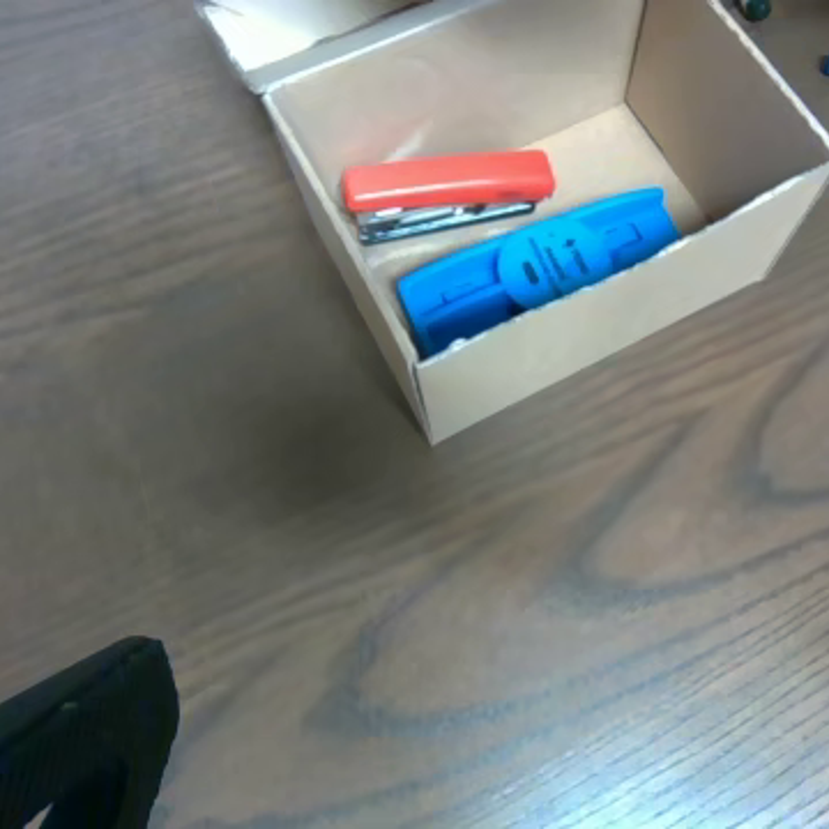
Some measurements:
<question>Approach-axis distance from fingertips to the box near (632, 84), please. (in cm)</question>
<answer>37.0 centimeters.</answer>
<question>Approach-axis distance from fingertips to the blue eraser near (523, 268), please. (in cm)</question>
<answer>27.6 centimeters.</answer>
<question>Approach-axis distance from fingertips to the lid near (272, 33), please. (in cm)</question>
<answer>38.6 centimeters.</answer>
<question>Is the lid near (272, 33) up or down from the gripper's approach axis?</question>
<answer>Up.</answer>
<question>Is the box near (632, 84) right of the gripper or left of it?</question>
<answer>Right.</answer>
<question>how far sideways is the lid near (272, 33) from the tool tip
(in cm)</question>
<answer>13.2 centimeters to the left.</answer>
